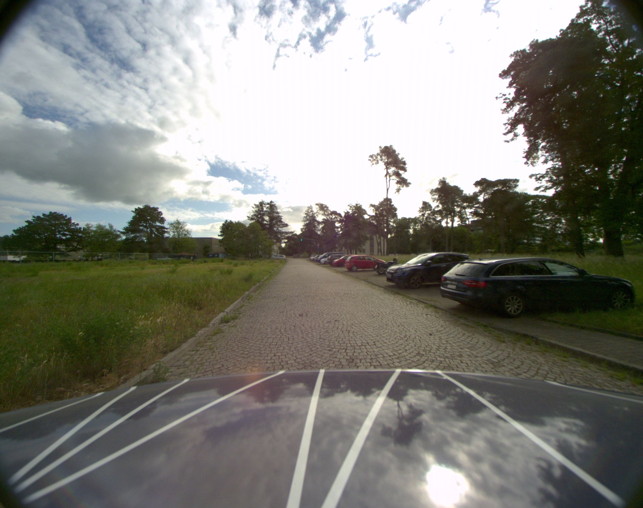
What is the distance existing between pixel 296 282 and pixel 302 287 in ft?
7.16

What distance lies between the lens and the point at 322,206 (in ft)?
261

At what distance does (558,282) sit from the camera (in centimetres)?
557

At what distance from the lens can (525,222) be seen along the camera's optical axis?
1915 inches

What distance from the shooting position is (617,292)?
5837 millimetres

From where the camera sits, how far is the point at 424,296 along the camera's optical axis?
9037mm

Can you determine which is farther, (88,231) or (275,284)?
(88,231)

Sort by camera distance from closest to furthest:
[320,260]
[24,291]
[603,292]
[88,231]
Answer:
1. [603,292]
2. [24,291]
3. [320,260]
4. [88,231]

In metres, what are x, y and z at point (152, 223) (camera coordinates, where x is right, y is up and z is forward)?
(-55.71, 10.74, 73.98)

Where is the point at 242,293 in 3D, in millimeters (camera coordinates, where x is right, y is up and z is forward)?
(-3249, -1508, 9134)

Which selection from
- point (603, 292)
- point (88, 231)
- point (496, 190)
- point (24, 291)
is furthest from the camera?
point (88, 231)

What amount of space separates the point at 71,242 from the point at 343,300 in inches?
4507

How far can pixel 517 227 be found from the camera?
48659 mm

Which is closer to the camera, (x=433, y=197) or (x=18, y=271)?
(x=18, y=271)

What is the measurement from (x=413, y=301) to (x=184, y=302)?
24.3ft

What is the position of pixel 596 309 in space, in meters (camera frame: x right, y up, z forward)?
(6.78, -1.32, 5.59)

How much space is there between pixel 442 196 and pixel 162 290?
63292 mm

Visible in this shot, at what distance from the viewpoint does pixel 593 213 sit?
18.9 meters

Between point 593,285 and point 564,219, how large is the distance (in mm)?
20616

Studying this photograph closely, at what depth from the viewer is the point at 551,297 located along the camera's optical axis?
5.39m

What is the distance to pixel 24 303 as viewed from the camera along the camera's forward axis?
19.3 feet

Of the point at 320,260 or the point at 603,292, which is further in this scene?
the point at 320,260

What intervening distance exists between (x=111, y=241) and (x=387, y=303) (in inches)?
4013
